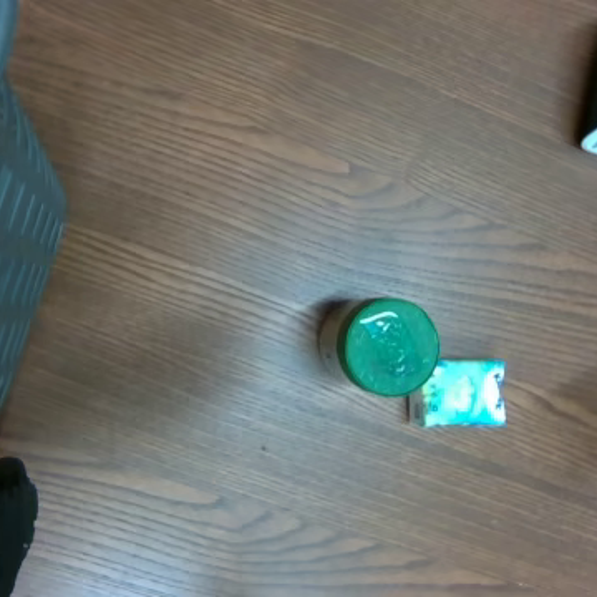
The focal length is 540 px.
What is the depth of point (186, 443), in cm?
41.4
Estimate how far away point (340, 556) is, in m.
0.430
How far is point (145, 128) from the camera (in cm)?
41.6
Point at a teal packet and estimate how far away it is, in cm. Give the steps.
Location: (458, 398)
Endpoints: (456, 360), (456, 425)
Apparent size = 425 - 360 = 65 px
Real size ≈ 5.0 cm
Depth = focal length · real size / apparent size = 540 · 5.0 / 65 = 41.5 cm
